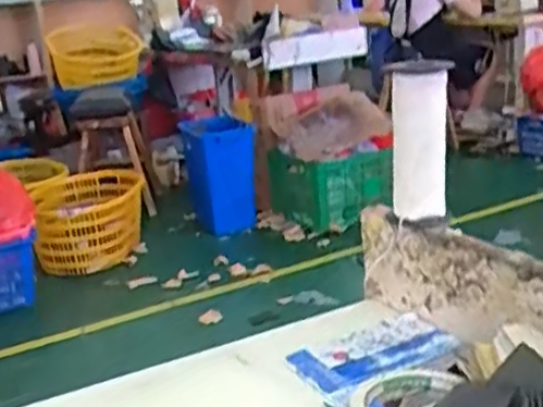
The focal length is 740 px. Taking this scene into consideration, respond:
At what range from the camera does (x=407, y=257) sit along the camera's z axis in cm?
69.8

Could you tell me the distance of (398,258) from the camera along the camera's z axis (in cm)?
71.4

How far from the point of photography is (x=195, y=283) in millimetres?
2736

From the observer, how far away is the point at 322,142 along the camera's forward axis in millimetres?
2980

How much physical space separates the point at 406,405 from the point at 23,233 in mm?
2303

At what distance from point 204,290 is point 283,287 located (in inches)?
11.68

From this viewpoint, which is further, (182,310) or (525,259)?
(182,310)

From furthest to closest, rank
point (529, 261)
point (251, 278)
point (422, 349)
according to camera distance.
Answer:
point (251, 278) > point (422, 349) > point (529, 261)

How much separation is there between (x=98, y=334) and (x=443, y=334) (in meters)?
2.030

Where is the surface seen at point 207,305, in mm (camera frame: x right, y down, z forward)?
(-235, 372, 2697)

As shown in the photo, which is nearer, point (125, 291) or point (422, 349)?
point (422, 349)

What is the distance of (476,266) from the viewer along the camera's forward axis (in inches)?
24.45

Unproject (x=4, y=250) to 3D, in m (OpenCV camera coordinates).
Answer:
(-0.937, 0.167, 2.564)

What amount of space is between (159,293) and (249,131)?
0.764m

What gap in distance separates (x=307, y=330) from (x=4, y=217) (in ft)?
6.766

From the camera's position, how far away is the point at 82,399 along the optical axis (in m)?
0.603

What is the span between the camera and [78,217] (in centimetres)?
276.3

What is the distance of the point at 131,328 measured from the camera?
8.410 feet

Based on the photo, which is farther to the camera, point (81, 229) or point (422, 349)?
point (81, 229)

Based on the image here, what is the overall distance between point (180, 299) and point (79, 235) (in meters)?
0.490

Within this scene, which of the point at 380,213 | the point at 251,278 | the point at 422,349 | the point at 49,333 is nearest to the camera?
the point at 422,349

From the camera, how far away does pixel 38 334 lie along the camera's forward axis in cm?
244.2

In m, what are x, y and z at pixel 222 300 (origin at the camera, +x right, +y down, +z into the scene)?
(-0.180, 0.358, 2.715)
